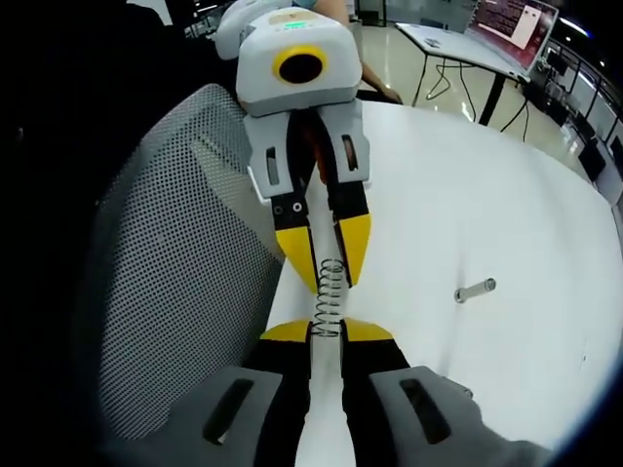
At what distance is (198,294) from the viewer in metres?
0.17

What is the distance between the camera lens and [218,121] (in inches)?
6.19

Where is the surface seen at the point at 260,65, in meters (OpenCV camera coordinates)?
(-0.027, -0.087, 0.079)

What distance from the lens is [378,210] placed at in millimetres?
231

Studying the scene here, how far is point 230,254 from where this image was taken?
7.66 inches

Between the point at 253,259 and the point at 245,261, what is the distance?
0.035 ft

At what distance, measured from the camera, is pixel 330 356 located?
0.17m

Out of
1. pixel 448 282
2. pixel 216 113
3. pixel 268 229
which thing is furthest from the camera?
pixel 268 229

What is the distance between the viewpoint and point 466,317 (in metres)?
0.16

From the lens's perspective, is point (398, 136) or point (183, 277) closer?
point (183, 277)

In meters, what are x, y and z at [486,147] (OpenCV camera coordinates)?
(0.320, -0.158, 0.251)

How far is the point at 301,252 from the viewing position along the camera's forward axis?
130 millimetres

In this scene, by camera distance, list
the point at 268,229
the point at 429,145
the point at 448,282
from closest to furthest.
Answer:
the point at 448,282 < the point at 268,229 < the point at 429,145

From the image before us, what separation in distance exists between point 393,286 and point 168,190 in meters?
0.23

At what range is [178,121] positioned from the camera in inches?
5.04

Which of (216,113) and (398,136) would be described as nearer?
(216,113)

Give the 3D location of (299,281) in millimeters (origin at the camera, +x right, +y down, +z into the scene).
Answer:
(-12, 49, 210)

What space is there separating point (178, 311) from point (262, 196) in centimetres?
13.0

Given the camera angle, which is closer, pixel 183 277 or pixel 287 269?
pixel 183 277

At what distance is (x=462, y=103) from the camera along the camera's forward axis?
1.34 metres

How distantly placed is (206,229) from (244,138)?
0.320 ft

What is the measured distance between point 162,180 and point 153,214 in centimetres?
2.8

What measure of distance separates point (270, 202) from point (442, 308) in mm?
190
